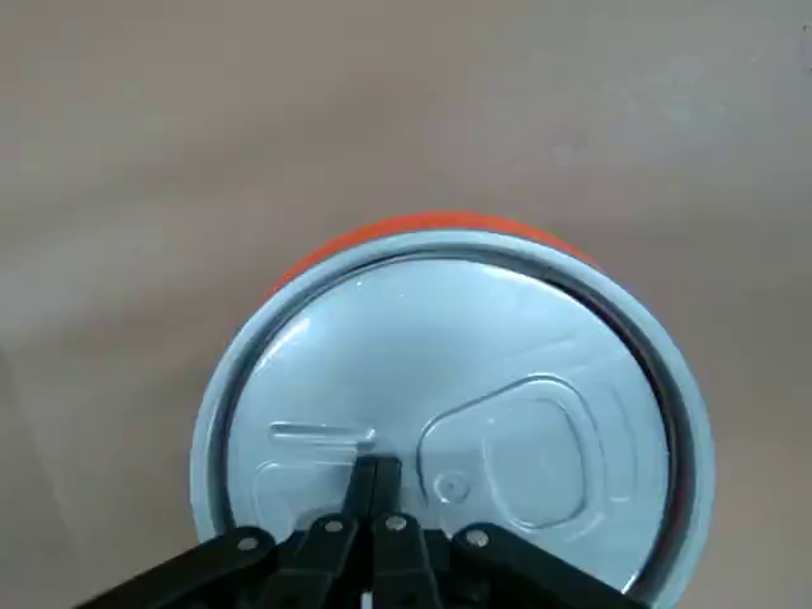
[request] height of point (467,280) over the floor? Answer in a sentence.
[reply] Measured up from the floor, point (467,280) is at 8.0 in.
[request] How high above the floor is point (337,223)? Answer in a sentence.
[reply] Relative to the floor, the height of point (337,223) is 0.0 in.
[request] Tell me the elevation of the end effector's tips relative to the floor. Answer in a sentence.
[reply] The tool tip's height over the floor is 8.0 in.
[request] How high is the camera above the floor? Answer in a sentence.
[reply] The camera is 13.9 in above the floor.
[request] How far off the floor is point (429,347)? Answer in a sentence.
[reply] Measured up from the floor, point (429,347) is at 8.0 in.
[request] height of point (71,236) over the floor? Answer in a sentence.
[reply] Measured up from the floor, point (71,236) is at 0.0 in.
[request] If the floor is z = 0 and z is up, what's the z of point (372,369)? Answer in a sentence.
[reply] Measured up from the floor, point (372,369) is at 8.0 in.
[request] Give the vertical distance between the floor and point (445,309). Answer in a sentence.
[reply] Measured up from the floor, point (445,309) is at 8.0 in.
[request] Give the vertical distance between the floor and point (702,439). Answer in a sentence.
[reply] Point (702,439) is 8.0 in above the floor.
